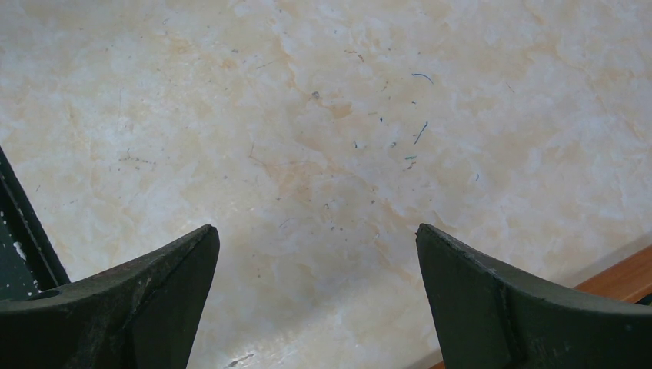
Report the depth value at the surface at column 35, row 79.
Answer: 29.6cm.
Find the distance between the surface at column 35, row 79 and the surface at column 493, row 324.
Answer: 39.3cm.
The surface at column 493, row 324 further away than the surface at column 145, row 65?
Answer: No.
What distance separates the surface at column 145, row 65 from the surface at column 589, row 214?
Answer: 43.4cm.
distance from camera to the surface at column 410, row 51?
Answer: 31.6cm.
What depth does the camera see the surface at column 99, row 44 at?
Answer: 30.2cm.
